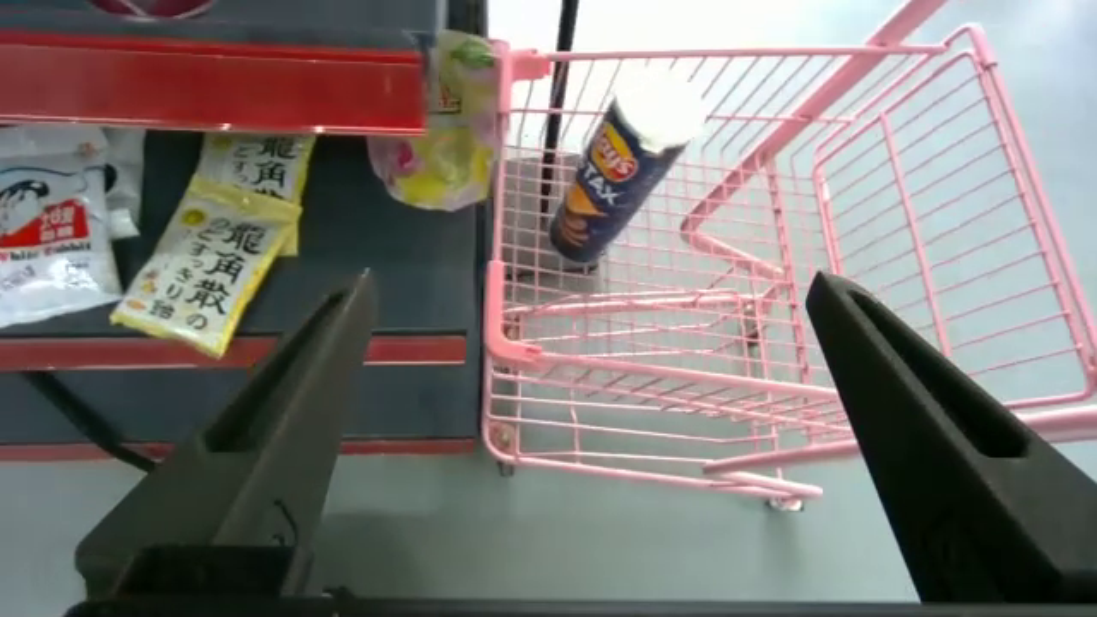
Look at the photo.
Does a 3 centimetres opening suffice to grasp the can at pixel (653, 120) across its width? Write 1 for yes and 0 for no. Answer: 0
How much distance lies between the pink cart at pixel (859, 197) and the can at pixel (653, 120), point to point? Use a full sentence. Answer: The 3D distance between the pink cart at pixel (859, 197) and the can at pixel (653, 120) comes to 127.2 centimetres.
